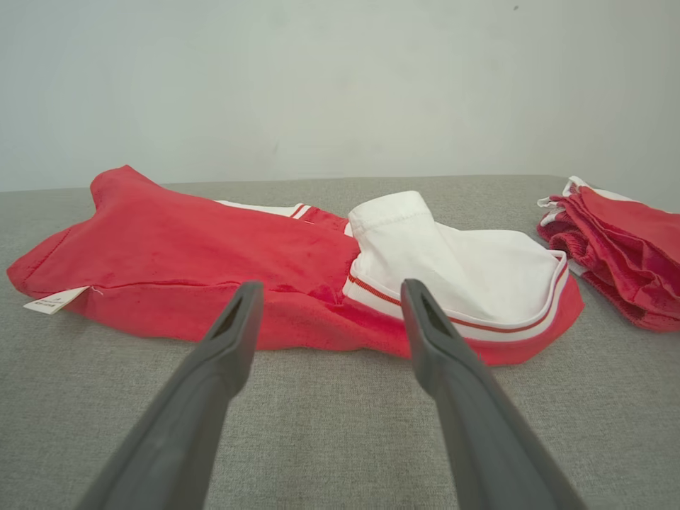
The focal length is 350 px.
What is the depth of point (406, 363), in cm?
22.2
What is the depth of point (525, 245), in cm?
22.0
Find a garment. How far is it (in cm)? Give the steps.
Pixel: (168, 246)
Edges: (40, 243), (578, 292)
Span in pixels = √((578 − 40)² + (292 − 243)²) = 540 px
Real span ≈ 40.7 cm
Distance = focal length × real span ÷ span in pixels = 350 × 40.7 ÷ 540 = 26.4 cm
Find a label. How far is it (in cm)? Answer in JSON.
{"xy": [46, 305], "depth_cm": 22.6}
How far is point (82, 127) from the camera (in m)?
0.594
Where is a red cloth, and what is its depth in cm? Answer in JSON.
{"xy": [672, 275], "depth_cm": 21.3}
